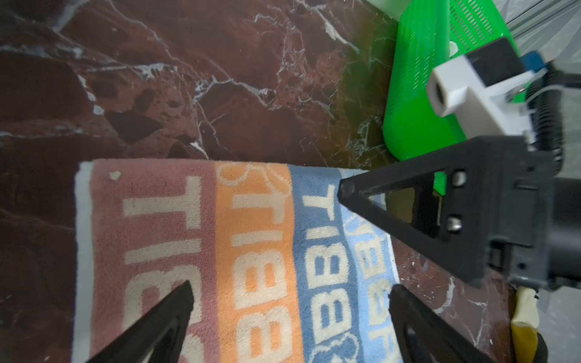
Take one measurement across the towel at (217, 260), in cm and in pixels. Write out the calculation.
True size: about 26.2 cm
Edges: (77, 260), (394, 262)
Apparent size = sqrt((394 - 77)^2 + (262 - 260)^2) = 317 px
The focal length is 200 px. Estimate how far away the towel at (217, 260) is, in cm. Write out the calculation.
Distance = focal length * true size / apparent size = 200 * 26.2 / 317 = 16.5 cm
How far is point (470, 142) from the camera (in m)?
0.101
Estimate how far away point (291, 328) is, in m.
0.158
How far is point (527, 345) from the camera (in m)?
0.318
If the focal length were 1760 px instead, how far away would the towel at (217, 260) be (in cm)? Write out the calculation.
Distance = focal length * true size / apparent size = 1760 * 26.2 / 317 = 145.5 cm
